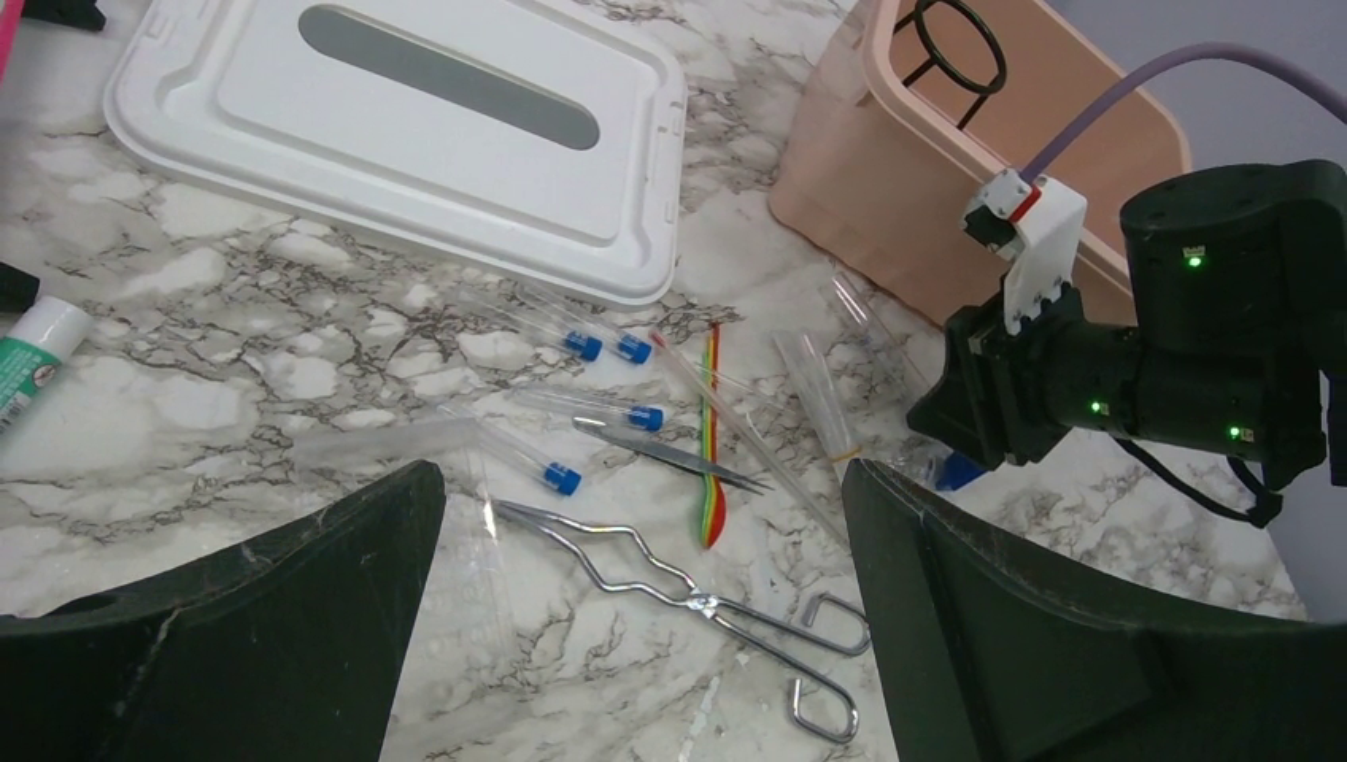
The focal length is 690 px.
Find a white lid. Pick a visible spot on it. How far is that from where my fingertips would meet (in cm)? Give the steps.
Where the fingertips would meet: at (646, 476), depth ≈ 14.9 cm
White lid: at (53, 326), depth ≈ 26.8 cm
Ahead = object depth − fingertip depth = 26.8 − 14.9 = 11.9 cm
Right of the fingertips ≈ -24.0 cm
Down from the fingertips ≈ -4.4 cm
Total distance = √(ahead² + right² + down²) = √(11.9² + (-24.0)² + (-4.4)²) = 27.1 cm
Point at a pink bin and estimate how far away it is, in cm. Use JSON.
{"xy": [885, 170], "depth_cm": 40.8}
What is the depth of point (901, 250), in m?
0.46
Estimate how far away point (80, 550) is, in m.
0.26
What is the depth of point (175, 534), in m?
0.28
